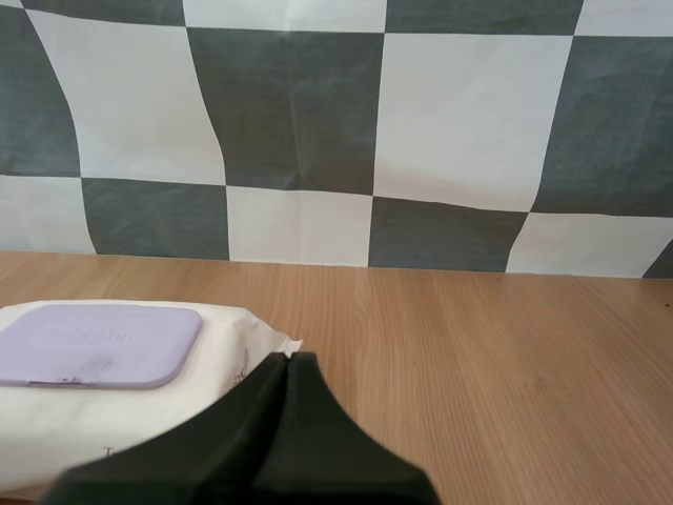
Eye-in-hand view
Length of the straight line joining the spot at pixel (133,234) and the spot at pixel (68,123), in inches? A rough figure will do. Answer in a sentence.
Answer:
From the spot at pixel (133,234) to the spot at pixel (68,123) it is 5 inches.
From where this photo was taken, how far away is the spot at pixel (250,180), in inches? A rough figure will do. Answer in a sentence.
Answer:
The spot at pixel (250,180) appears at a camera distance of 17 inches.
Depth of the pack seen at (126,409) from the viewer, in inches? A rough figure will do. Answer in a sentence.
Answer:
The pack seen at (126,409) is at a depth of 8 inches.
